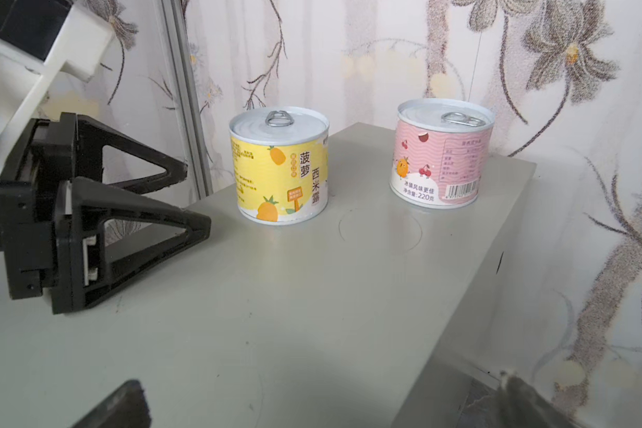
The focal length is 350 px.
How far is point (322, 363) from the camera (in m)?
0.168
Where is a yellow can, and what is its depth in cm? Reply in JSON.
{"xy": [281, 169], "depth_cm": 24.6}
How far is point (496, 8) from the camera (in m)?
0.405
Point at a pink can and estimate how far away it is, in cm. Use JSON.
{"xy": [440, 153], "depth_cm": 26.1}
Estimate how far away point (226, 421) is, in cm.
14.6
